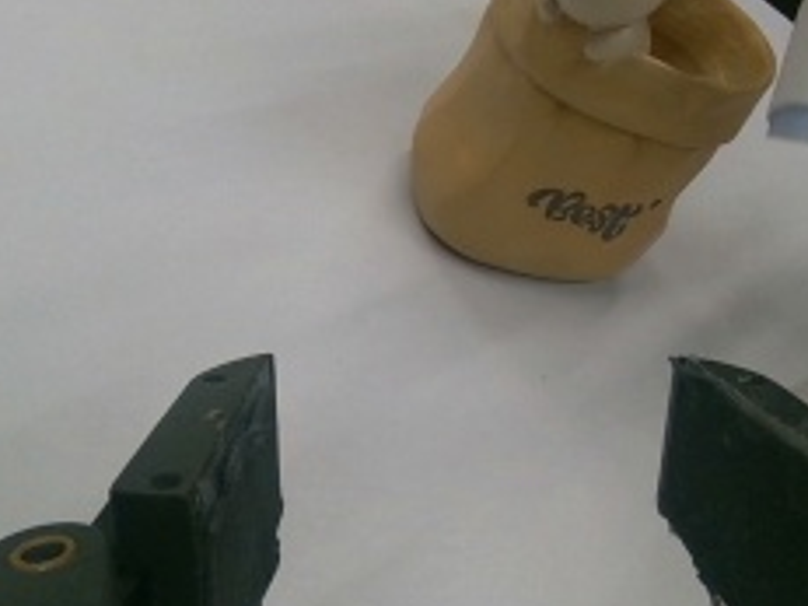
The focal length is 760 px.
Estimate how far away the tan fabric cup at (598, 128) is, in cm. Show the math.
Physical size: about 7.1 cm
Edges: (470, 51), (686, 180)
Size in the image = sqrt((686 - 470)^2 + (180 - 51)^2) = 252 px
Distance from the camera = focal length * physical size / size in the image = 760 * 7.1 / 252 = 21.4 cm
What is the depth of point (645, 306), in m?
0.257
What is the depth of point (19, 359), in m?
0.172
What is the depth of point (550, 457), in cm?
20.6
